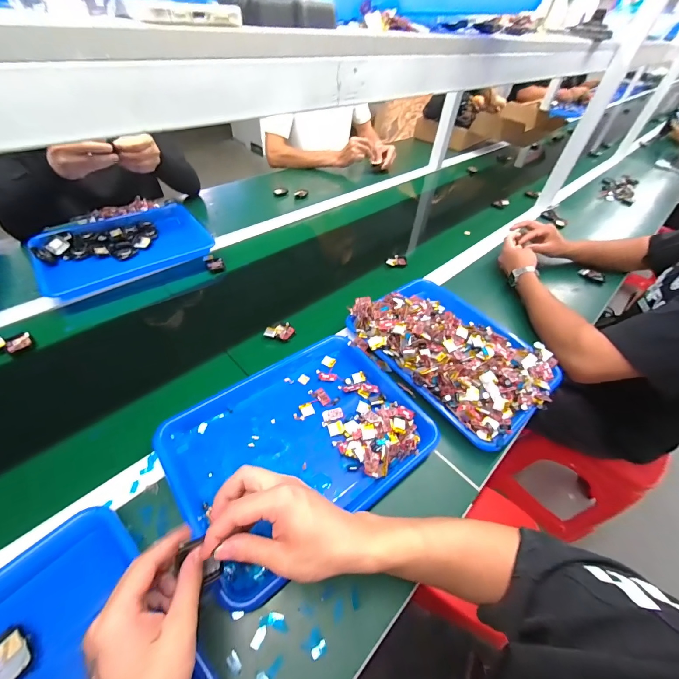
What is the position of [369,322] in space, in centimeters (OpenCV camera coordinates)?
(5.3, -3.0, 56.1)

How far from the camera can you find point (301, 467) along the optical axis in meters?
0.426

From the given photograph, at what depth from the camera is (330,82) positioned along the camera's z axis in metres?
0.303

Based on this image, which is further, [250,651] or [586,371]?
[586,371]

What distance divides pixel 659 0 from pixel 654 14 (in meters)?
0.022

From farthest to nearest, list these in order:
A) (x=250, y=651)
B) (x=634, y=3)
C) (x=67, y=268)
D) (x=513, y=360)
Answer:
(x=634, y=3) > (x=67, y=268) > (x=513, y=360) > (x=250, y=651)

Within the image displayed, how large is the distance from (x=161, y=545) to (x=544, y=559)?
342mm

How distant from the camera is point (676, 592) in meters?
1.063

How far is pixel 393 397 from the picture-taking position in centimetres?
50.4

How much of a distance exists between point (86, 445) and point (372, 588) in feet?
1.319

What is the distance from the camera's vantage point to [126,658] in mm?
213

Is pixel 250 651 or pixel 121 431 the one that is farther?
pixel 121 431

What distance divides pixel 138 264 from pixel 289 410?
0.488 m

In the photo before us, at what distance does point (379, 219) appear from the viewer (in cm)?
159.7

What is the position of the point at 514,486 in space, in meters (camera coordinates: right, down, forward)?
(0.562, 0.471, 1.011)

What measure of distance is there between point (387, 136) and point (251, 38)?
5.391ft

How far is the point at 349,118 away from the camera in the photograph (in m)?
1.205

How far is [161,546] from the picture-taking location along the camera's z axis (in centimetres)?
26.8

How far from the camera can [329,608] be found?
1.093ft

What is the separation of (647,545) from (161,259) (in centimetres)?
179.8

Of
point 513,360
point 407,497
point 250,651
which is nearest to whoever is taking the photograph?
point 250,651

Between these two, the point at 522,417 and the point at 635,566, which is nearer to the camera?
the point at 522,417

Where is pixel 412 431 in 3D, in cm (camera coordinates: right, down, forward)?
(10.6, 13.4, 46.0)
